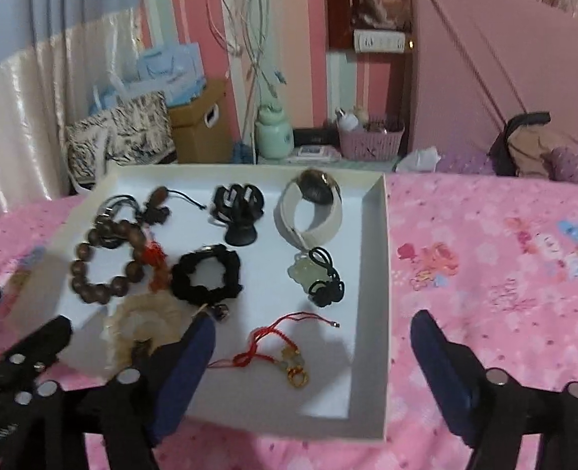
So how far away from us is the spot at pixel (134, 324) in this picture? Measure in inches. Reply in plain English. The spot at pixel (134, 324) lies at roughly 8.1in from the camera.
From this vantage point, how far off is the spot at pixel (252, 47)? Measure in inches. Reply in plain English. Seen from the camera, the spot at pixel (252, 47) lies at a depth of 30.6in.
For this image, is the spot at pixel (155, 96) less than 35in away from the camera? Yes.
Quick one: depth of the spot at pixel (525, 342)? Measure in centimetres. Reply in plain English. In camera coordinates, the spot at pixel (525, 342) has a depth of 17.6cm.
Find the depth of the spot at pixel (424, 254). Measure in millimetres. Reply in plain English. From the viewpoint of this photo, the spot at pixel (424, 254) is 253mm away.
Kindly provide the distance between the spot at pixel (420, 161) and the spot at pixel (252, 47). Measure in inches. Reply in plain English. Measured point to point, the spot at pixel (420, 161) and the spot at pixel (252, 47) are 22.6in apart.
